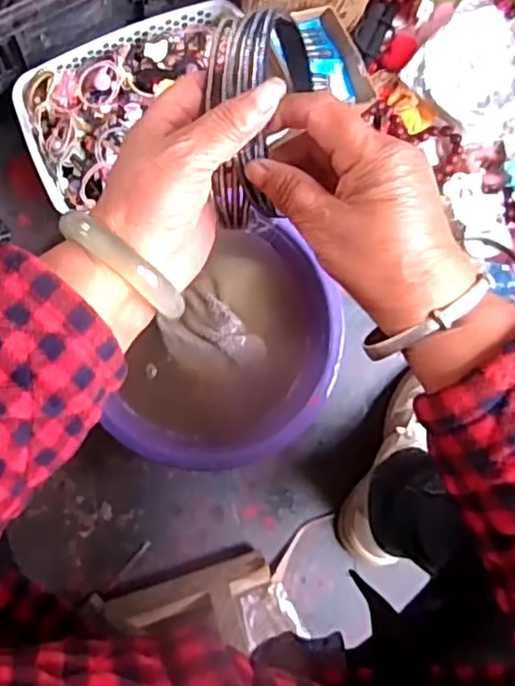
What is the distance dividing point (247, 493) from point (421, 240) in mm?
565

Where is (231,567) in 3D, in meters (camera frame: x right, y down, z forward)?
(-0.035, 0.235, 0.765)

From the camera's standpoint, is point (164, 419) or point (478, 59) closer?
point (164, 419)

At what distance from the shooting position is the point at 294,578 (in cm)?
80.2

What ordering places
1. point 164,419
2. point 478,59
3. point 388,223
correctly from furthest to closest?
1. point 478,59
2. point 164,419
3. point 388,223

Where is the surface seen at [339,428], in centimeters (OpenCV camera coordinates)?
(9.0, 9.2, 81.1)

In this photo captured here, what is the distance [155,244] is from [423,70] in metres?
0.632

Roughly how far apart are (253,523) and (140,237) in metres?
0.572

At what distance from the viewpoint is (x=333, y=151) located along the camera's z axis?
0.298 m

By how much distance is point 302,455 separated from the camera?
2.671 ft

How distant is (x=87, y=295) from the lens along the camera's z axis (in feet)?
0.936

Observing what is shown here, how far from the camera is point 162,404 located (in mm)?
742

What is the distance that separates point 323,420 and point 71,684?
0.570 meters

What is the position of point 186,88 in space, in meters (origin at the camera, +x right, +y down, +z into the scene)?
(-0.037, -0.134, 0.324)

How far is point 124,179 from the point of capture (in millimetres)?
289

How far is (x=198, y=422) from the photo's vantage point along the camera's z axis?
2.462 feet

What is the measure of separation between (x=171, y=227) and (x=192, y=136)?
4.3 cm

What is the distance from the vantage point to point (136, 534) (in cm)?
78.4

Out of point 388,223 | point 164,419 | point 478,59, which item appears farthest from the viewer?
point 478,59

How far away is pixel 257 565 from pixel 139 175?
1.894 feet

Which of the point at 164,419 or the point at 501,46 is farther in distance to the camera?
the point at 501,46

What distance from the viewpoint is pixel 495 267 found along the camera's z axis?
2.684ft
